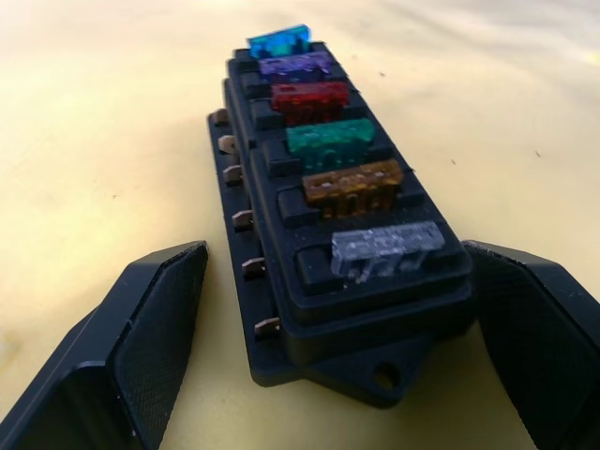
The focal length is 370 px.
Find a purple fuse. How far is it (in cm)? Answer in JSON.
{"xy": [307, 67], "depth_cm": 10.9}
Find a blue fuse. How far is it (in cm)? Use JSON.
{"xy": [291, 41], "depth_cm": 12.1}
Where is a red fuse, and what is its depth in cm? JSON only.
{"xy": [307, 103], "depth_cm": 9.8}
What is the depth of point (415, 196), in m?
0.084
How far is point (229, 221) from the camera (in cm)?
10.2
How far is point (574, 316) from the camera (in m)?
0.061
